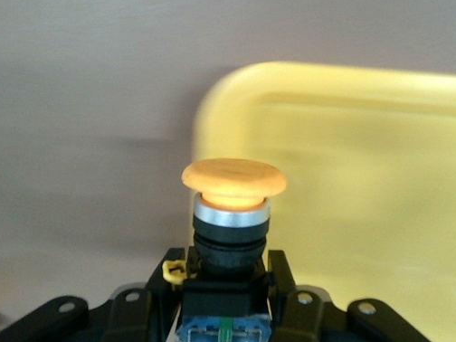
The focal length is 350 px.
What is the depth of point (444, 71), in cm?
19.4
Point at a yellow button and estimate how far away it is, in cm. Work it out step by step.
Location: (230, 184)
Endpoints: (185, 184), (285, 184)
Span in the image = 285 - 185 = 100 px
Physical span ≈ 3.7 cm
Depth = focal length · physical span / span in the image = 350 · 3.7 / 100 = 12.9 cm
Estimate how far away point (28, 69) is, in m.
0.196
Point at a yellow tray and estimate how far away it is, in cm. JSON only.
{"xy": [407, 208], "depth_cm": 21.7}
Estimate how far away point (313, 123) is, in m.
0.203
